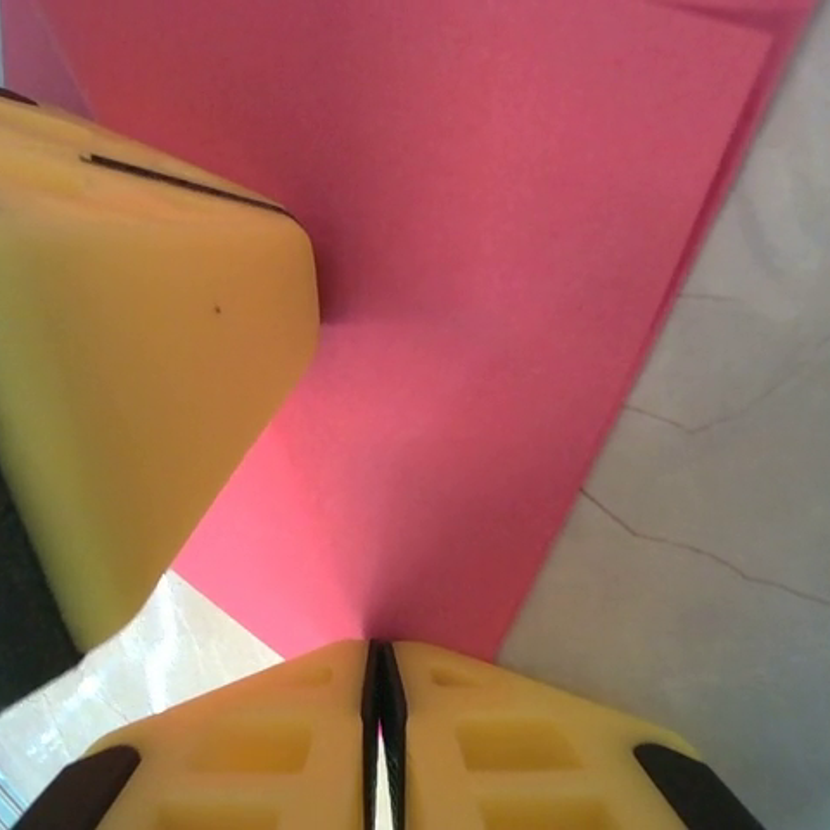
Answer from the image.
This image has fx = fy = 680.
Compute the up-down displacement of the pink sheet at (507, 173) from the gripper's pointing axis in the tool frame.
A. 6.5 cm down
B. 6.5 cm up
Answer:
B
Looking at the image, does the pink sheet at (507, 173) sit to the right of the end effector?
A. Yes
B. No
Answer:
A
